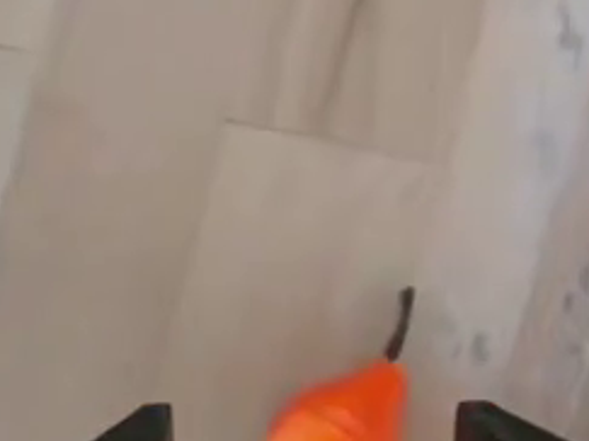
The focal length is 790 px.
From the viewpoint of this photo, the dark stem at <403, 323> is 164 millimeters away.
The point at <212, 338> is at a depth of 168 millimeters.
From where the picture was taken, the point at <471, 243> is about 164 millimeters away.
